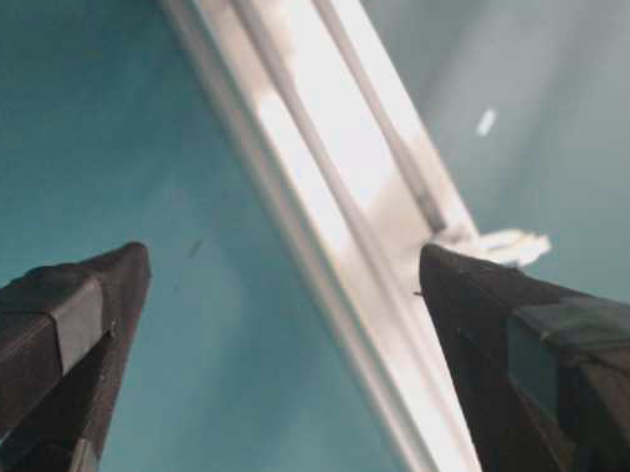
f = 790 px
| the spot at (105, 381) distance from the spot at (29, 364) (inches) | 1.5 |
| depth excess of the spot at (438, 205) over the spot at (105, 381) (inches) | 6.0 |
| distance between the spot at (438, 205) and the spot at (52, 304) (inches) | 7.8 |
| the spot at (29, 364) distance from lens (inches) | 3.9 |
| camera depth of the spot at (211, 116) (inches) | 11.3 |
| front-most of the spot at (457, 87), the spot at (52, 304) | spot at (52, 304) |
